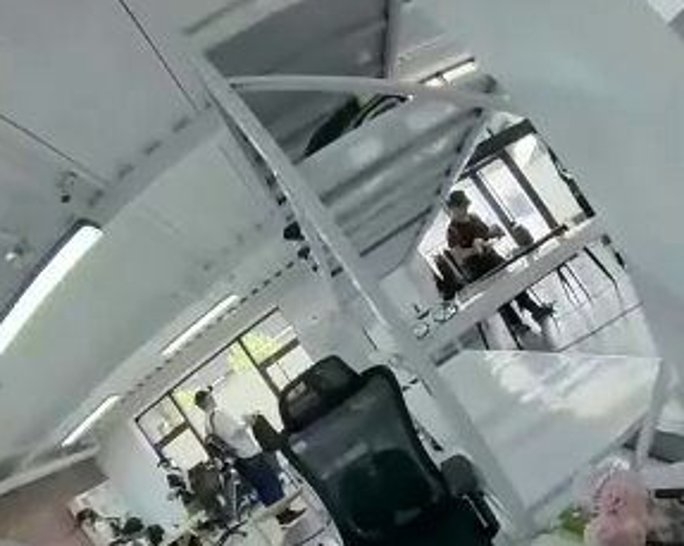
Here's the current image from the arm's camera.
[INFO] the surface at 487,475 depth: 0.561 meters
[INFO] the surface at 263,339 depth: 4.287 meters
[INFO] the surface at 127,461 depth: 3.857 meters
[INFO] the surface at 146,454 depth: 3.914 meters
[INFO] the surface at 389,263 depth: 2.236 meters
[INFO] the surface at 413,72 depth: 4.000 meters
